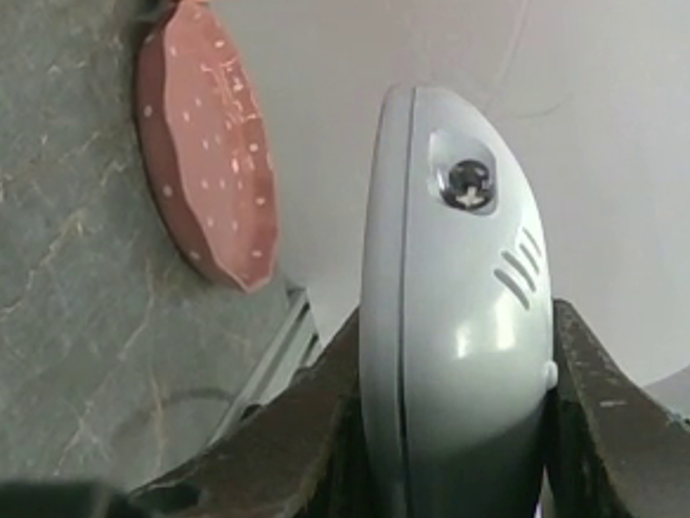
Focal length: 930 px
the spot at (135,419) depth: 0.488 m.
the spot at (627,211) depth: 0.785 m.
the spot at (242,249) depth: 0.666 m.
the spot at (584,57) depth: 0.746 m.
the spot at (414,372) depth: 0.087 m.
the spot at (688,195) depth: 0.772 m.
